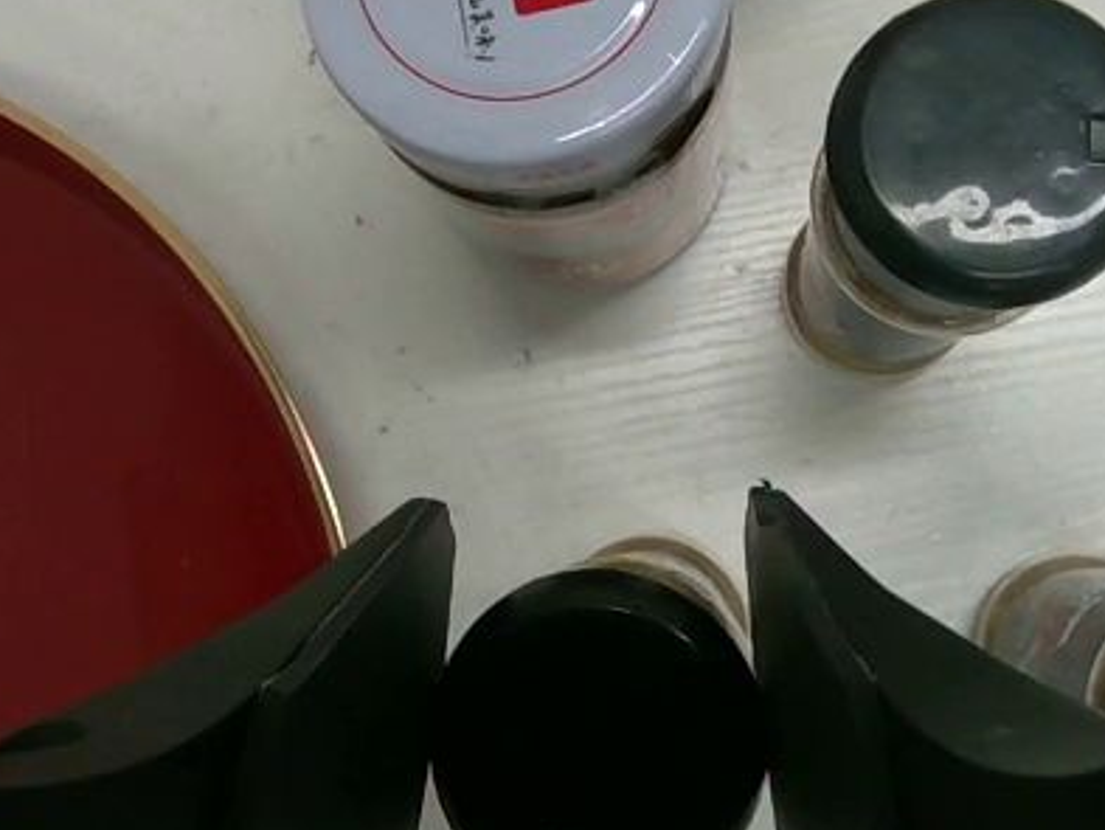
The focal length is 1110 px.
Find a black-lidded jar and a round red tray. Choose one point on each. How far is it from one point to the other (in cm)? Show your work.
Black-lidded jar: at (988, 164), depth ≈ 13.5 cm
Round red tray: at (26, 465), depth ≈ 24.3 cm
Gap in the image plane ≈ 18.4 cm
Depth gap = 24.3 − 13.5 = 10.8 cm
Straight-line distance = √(gap in the image plane² + depth gap²) = √(18.4² + 10.8²) = 21.3 cm
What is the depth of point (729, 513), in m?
0.236
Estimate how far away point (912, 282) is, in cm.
13.9
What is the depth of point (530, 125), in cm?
14.9
